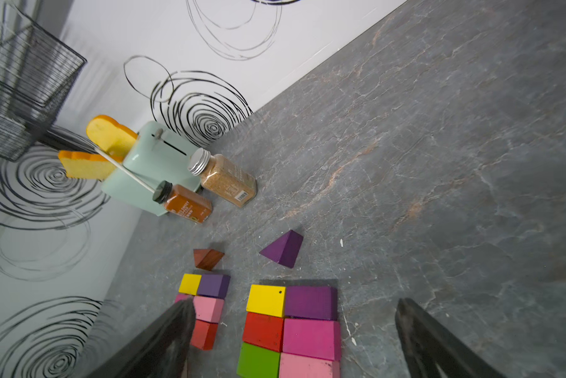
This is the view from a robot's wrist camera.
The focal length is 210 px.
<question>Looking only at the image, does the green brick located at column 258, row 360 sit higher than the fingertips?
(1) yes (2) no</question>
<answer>2</answer>
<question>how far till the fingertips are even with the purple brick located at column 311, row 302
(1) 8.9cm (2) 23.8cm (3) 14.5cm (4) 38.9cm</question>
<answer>1</answer>
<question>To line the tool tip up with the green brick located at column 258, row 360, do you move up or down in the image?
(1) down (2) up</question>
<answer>1</answer>
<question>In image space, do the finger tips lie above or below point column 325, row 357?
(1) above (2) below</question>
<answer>1</answer>
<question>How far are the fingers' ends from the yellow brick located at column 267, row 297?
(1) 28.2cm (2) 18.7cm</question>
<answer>2</answer>
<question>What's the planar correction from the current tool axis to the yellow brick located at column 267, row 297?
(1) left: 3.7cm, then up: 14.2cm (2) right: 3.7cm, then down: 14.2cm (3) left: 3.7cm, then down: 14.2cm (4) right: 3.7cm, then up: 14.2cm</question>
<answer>3</answer>
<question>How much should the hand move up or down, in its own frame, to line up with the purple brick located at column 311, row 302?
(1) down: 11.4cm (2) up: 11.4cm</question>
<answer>1</answer>
